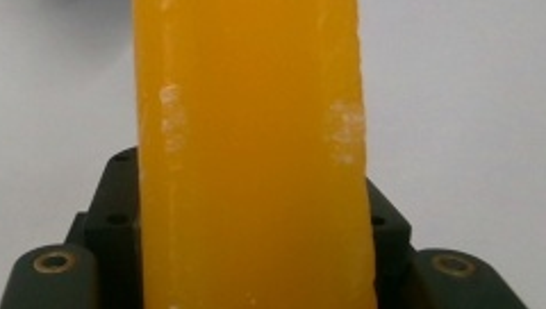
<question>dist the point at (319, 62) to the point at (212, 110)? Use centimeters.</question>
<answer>1.8 cm.</answer>
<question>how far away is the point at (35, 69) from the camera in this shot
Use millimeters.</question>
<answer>215 mm.</answer>
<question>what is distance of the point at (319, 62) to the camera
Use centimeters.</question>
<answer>7.9 cm.</answer>
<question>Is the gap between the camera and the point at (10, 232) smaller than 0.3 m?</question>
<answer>Yes.</answer>
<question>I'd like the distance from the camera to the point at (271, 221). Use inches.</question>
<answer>2.9 in.</answer>
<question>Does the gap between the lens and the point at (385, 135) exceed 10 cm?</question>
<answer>Yes.</answer>
